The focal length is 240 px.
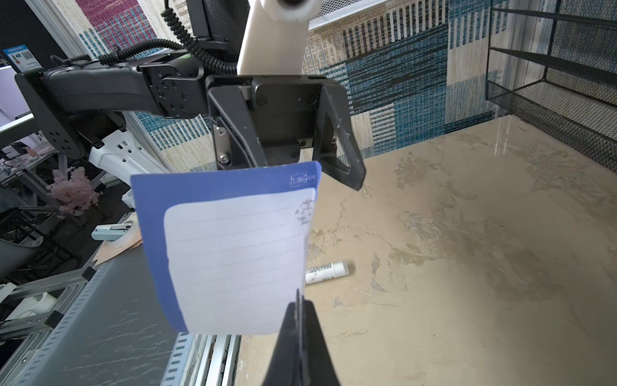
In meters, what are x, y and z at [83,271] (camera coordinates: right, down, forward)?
(-0.643, 0.208, 0.658)

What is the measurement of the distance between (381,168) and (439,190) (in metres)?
0.16

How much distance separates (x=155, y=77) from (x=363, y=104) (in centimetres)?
55.0

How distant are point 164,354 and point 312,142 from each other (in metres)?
0.47

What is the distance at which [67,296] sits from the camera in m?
0.64

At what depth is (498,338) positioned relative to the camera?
31.5 centimetres

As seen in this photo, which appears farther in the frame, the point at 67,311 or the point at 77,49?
the point at 67,311

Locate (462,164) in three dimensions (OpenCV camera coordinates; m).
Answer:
(0.354, -0.064, 0.555)

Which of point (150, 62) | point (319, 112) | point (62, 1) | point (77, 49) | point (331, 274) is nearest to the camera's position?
point (319, 112)

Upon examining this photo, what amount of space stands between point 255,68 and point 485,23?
2.227 feet

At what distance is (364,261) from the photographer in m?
0.45

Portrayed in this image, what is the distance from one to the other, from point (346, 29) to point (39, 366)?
3.215 ft

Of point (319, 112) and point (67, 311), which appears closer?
point (319, 112)

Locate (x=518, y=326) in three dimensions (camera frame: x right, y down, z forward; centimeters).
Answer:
(26.9, 15.9, 31.8)

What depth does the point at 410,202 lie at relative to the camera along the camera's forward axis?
0.52m

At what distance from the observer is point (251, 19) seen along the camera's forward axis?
143mm

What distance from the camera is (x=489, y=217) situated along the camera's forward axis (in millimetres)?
440

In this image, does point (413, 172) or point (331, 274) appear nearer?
point (331, 274)

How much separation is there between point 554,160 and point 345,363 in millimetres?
542

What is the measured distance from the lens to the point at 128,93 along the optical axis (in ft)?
0.82

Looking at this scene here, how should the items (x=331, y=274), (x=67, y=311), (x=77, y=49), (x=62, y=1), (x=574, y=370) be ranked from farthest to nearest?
(x=67, y=311), (x=77, y=49), (x=62, y=1), (x=331, y=274), (x=574, y=370)

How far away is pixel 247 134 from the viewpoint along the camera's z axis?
0.14 metres

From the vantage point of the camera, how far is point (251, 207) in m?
0.11
